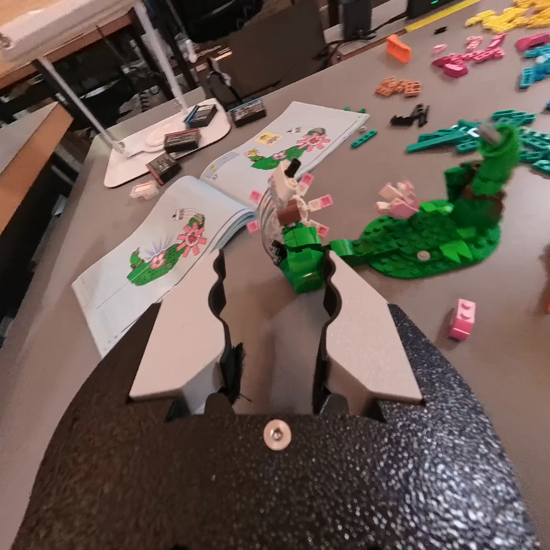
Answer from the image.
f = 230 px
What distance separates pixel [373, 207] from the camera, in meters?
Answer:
about 0.212 m
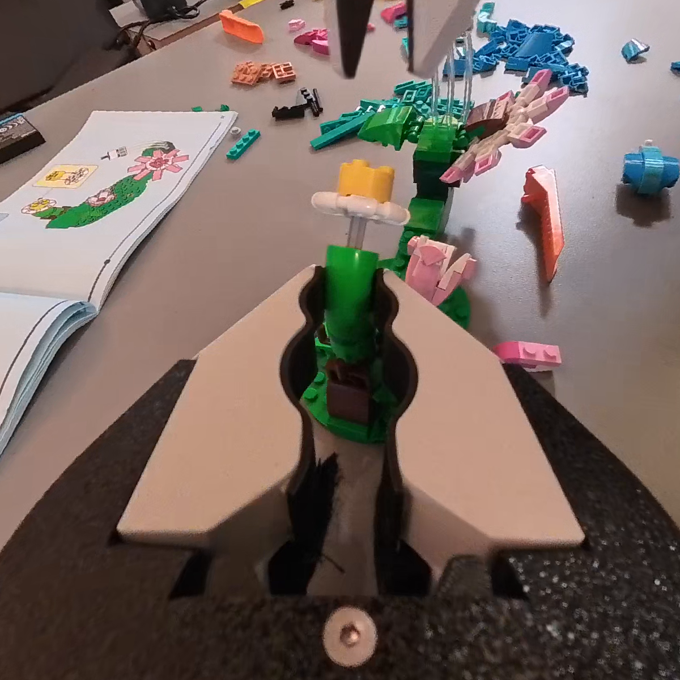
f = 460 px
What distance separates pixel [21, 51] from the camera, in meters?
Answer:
about 0.454 m
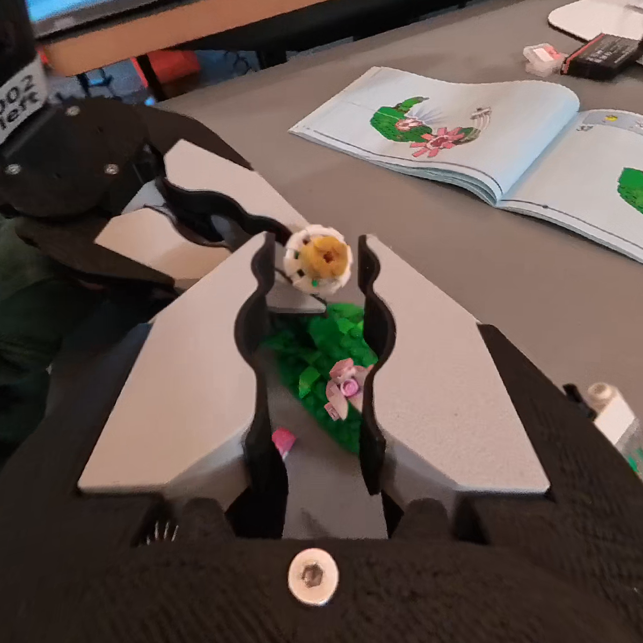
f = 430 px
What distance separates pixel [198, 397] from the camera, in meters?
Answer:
about 0.079 m
